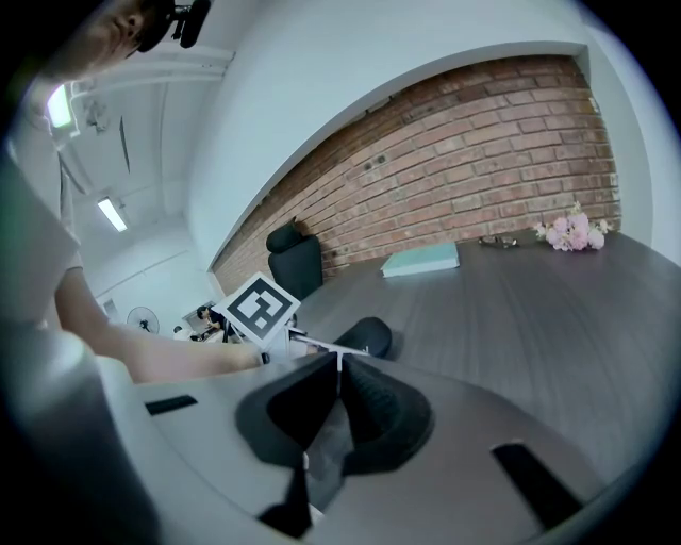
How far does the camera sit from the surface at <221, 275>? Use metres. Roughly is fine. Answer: 2.81 m
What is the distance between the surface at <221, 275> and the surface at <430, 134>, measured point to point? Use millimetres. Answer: 3720 mm
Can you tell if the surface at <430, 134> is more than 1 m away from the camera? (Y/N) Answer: N
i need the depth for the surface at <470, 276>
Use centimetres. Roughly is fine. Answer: 34 cm
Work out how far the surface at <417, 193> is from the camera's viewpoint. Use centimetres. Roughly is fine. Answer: 60 cm
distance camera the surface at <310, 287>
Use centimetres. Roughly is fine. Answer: 97 cm
